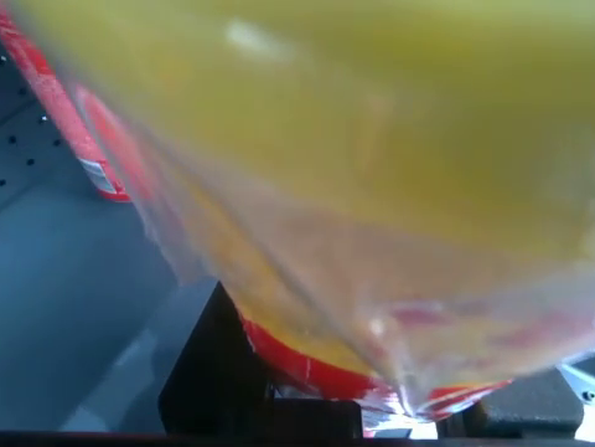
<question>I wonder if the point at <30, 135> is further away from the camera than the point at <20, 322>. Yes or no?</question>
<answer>Yes.</answer>
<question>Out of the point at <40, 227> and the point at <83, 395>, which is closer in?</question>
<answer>The point at <83, 395>.</answer>
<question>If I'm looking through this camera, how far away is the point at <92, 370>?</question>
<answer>24 cm.</answer>
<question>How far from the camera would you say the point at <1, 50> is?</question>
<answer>27 cm.</answer>
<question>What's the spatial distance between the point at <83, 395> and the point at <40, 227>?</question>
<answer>13 cm.</answer>
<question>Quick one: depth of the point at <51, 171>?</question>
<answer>32 cm.</answer>
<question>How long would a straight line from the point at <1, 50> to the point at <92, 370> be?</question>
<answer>21 cm.</answer>
